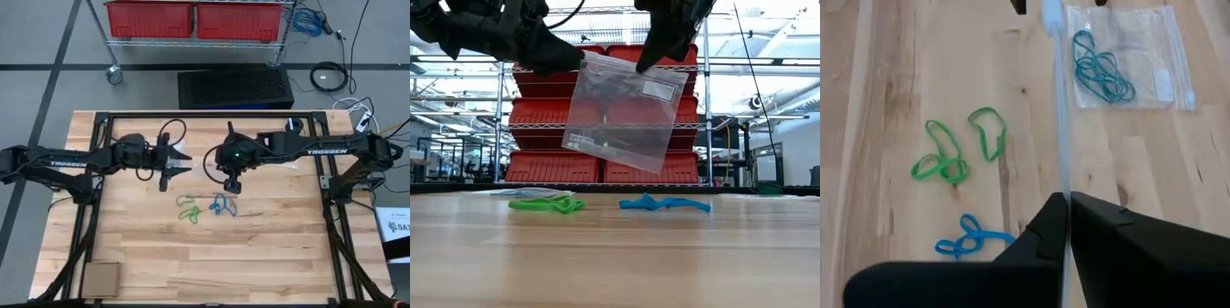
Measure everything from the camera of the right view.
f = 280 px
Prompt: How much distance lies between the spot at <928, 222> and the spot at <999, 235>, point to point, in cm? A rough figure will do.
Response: Approximately 8 centimeters

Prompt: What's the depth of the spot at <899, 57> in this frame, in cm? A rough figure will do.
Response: Approximately 37 centimeters

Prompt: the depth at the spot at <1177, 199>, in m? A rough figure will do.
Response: Approximately 0.30 meters

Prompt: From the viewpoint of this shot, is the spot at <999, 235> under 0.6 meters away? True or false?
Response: True

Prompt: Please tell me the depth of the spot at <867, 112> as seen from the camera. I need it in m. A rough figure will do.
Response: Approximately 0.34 meters

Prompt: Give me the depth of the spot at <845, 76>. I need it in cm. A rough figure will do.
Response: Approximately 36 centimeters

